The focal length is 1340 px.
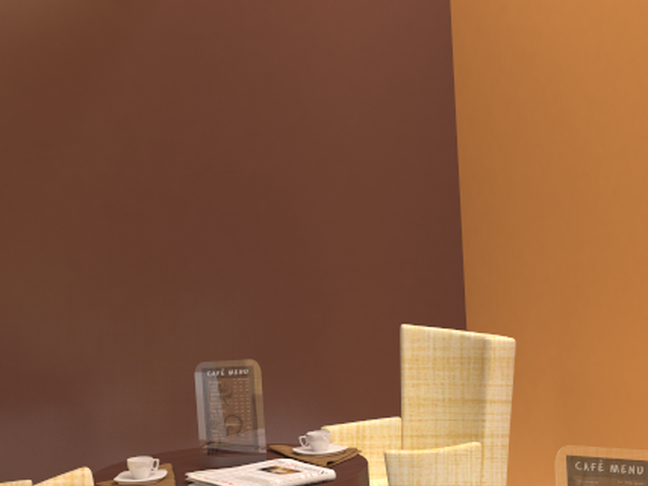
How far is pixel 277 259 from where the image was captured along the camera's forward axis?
5.79 meters

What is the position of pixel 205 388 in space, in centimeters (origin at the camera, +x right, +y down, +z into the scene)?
(-37, 46, 419)

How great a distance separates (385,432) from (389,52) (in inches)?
72.6

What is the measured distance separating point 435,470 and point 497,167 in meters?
1.85

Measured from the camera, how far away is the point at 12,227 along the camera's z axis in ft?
17.3

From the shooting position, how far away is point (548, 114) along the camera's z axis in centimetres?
539

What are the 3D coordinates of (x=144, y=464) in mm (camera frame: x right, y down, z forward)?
(-536, 661, 3961)

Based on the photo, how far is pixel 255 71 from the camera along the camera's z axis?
18.8ft

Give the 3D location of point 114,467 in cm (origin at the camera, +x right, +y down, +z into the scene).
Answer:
(-68, 73, 428)

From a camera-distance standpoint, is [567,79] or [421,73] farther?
[421,73]

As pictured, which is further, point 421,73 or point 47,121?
point 421,73

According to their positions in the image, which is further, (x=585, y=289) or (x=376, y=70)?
(x=376, y=70)

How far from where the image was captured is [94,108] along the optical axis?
5.45 meters

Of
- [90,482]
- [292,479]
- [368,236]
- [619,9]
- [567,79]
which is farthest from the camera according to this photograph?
[368,236]

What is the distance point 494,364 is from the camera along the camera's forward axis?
4.37 m

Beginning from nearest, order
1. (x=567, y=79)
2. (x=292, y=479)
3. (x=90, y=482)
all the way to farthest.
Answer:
(x=90, y=482) → (x=292, y=479) → (x=567, y=79)

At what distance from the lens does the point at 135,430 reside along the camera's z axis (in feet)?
18.1

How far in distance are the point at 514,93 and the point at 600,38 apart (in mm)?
644

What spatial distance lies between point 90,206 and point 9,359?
2.30ft

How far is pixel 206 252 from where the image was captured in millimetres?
5650

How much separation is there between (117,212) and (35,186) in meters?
0.36

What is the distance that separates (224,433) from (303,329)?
5.49 ft

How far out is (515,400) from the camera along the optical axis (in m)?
5.76
